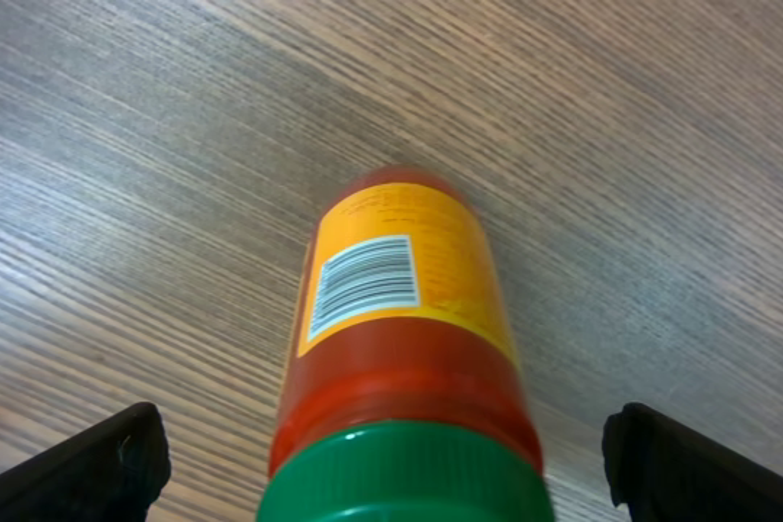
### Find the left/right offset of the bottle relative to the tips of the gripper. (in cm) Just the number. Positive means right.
0.3

